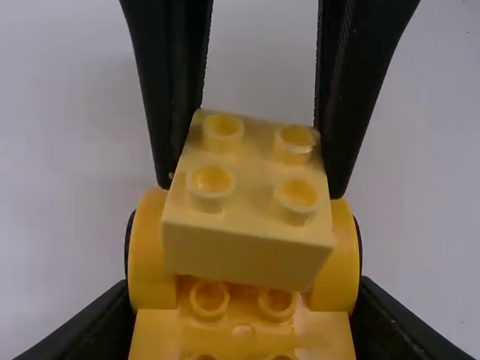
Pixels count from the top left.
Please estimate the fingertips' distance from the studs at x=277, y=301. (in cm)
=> 1.9
